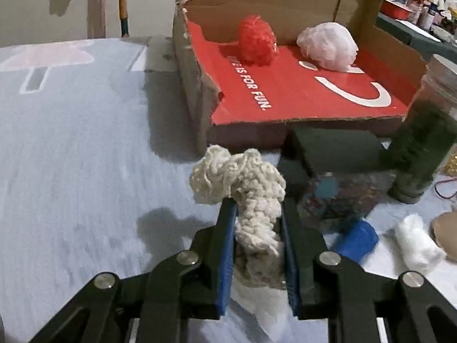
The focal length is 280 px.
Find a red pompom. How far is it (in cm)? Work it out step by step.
Pixel: (257, 40)
Edges: (237, 41), (276, 41)
Apparent size = 276 - 237 = 39 px
Actual size ≈ 5.2 cm
Depth = focal length × actual size / apparent size = 280 × 5.2 / 39 = 37.3 cm
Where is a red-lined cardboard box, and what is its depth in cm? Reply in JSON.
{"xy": [302, 94], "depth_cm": 32.9}
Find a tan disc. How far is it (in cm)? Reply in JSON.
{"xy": [454, 236], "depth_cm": 18.6}
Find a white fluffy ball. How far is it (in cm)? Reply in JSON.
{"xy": [329, 47], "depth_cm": 39.3}
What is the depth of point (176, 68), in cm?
32.3
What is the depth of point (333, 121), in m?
0.229
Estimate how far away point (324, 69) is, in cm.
41.9
